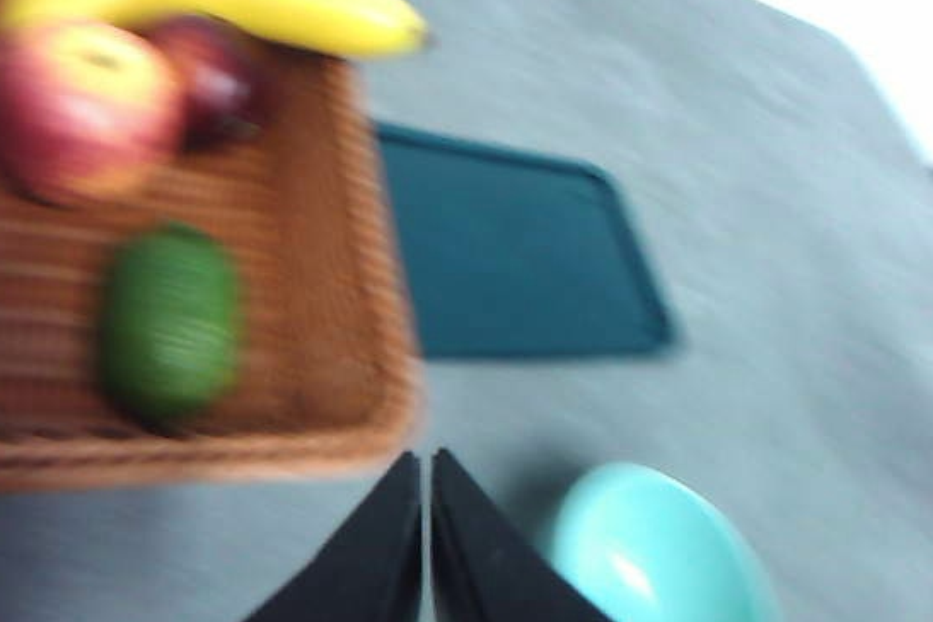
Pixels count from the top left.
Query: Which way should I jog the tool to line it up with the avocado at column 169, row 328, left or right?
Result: Left, that's it.
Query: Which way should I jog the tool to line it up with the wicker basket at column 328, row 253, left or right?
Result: Left, that's it.
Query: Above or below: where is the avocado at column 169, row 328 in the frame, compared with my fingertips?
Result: The avocado at column 169, row 328 appears above the fingertips in the frame.
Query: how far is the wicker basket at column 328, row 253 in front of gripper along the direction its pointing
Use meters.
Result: Approx. 0.238 meters.
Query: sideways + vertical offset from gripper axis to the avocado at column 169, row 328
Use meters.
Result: The sideways and vertical offset from the gripper's axis to the avocado at column 169, row 328 is 0.097 meters to the left and 0.045 meters down.
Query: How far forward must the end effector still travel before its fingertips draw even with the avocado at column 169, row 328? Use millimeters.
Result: I'd say 161 millimeters.
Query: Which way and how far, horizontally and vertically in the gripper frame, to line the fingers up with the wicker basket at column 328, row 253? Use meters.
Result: Go 0.047 meters to the left and 0.040 meters down.
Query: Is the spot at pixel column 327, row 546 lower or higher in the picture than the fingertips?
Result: The spot at pixel column 327, row 546 is lower in the picture.
